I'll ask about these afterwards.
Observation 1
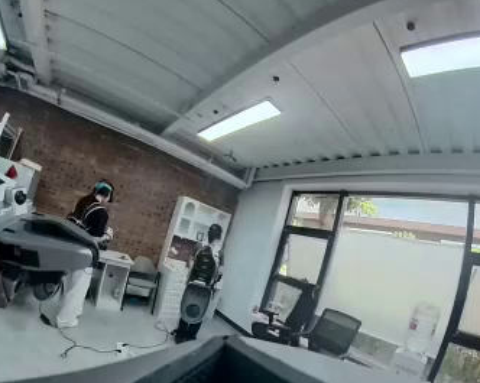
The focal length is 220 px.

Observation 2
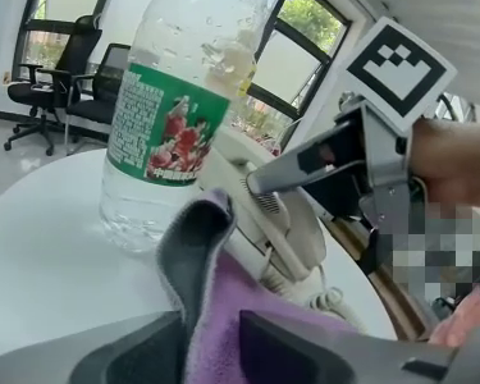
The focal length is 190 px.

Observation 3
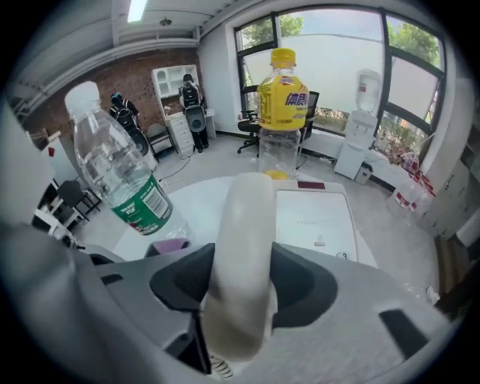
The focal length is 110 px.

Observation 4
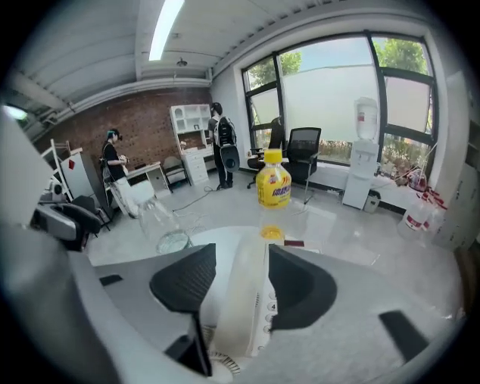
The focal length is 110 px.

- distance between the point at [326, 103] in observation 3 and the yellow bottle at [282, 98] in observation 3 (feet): 7.3
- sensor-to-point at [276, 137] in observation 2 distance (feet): 9.0
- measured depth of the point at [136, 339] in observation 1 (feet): 6.5
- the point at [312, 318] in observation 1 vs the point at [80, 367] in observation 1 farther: point at [312, 318] in observation 1
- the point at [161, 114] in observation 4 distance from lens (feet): 7.3
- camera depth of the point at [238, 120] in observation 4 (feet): 8.2
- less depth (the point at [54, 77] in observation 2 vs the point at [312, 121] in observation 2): point at [54, 77] in observation 2
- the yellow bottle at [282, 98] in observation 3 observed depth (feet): 0.3
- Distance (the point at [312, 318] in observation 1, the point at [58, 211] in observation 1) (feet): 13.5
